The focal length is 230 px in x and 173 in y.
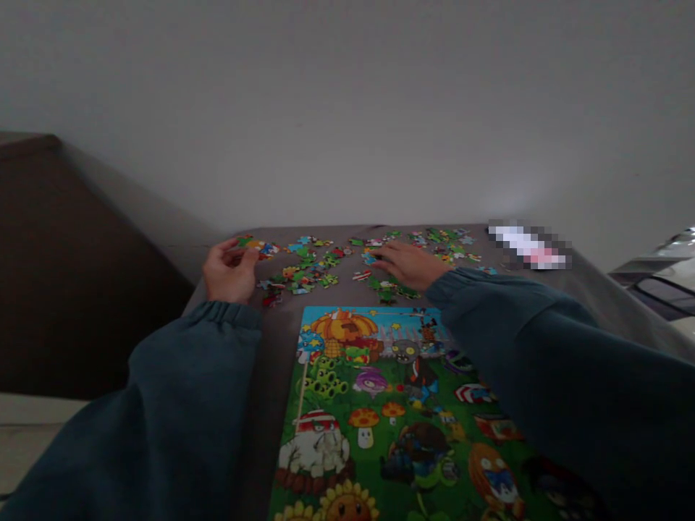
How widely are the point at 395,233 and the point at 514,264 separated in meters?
0.24

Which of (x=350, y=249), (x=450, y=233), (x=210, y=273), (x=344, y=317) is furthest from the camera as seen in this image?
(x=450, y=233)

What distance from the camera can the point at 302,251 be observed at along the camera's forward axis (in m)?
0.44

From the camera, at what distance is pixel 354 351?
28.8 centimetres

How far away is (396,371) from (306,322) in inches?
5.44

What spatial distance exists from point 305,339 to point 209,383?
0.393 feet

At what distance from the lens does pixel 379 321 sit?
32.4 cm

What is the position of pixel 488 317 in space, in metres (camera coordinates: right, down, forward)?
(0.144, 0.078, 0.237)

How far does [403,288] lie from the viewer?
14.89 inches

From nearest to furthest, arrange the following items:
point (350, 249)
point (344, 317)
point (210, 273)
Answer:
point (210, 273) < point (344, 317) < point (350, 249)

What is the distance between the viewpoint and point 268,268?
0.40m

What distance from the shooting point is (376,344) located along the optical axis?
0.978 ft

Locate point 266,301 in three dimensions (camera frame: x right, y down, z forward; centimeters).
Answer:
(-12.0, 8.2, 34.3)

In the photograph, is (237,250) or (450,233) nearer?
(237,250)

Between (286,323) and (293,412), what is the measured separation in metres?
0.13

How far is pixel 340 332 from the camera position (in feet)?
1.01

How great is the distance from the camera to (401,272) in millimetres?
315

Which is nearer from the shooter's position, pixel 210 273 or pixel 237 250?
pixel 210 273

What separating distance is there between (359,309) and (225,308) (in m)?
0.18

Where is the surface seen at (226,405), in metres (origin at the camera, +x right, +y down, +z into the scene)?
(-0.102, 0.162, 0.194)

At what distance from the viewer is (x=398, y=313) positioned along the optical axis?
1.116 feet

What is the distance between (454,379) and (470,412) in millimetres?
39
